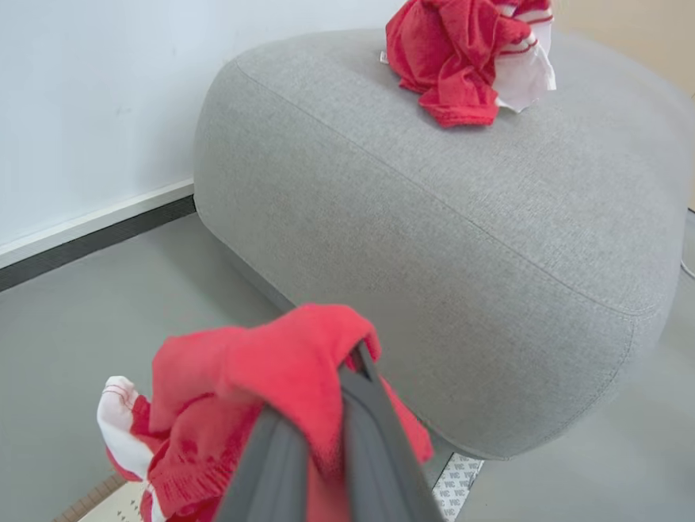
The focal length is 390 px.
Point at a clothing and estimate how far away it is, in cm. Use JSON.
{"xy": [468, 35], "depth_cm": 33.4}
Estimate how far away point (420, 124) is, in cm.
37.6
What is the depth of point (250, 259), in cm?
52.3
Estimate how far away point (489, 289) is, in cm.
32.5
